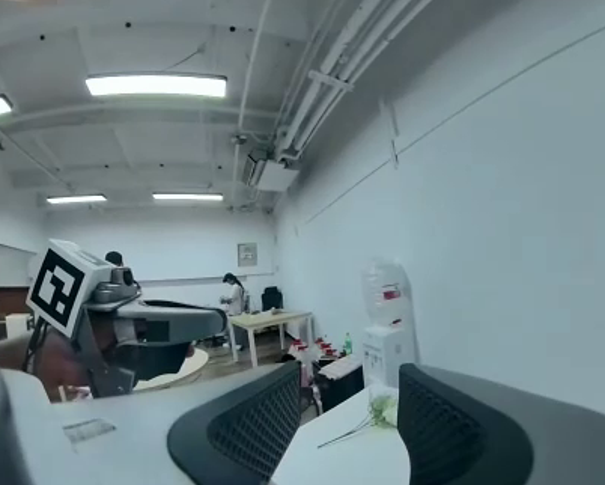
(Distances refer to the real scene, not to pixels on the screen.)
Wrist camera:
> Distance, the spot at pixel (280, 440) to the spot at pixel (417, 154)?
Approximately 1.65 m.
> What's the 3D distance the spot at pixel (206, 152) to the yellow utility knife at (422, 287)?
No yellow utility knife in view.
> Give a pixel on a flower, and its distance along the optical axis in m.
(380, 413), 0.56 m
